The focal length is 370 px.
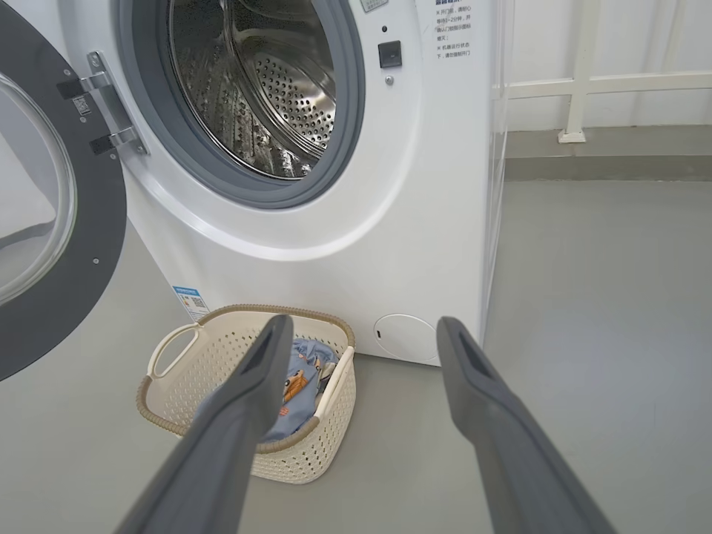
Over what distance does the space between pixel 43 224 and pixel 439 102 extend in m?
0.487

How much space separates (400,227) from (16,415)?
81.5 centimetres

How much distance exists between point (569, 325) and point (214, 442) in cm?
67.2

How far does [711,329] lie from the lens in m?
0.555

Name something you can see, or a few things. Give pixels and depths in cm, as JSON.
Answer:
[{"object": "washing machine door", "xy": [101, 244], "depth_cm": 49.9}]

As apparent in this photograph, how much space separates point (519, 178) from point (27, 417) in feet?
4.199

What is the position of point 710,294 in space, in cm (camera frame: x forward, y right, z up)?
(61.2, 59.9, -4.6)

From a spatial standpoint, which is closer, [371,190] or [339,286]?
[371,190]

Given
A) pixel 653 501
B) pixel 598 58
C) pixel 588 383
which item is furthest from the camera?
pixel 598 58

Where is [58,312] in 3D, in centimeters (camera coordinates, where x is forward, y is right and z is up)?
(47.5, -39.6, -6.1)

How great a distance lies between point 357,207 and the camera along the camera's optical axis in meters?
0.460

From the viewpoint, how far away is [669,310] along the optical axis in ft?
1.972

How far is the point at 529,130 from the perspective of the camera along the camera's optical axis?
43.98 inches

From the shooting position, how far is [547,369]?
0.554 metres

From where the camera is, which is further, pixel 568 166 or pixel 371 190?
pixel 568 166

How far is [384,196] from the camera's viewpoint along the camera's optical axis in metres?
0.433

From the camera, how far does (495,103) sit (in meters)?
0.354

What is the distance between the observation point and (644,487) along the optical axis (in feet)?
1.337
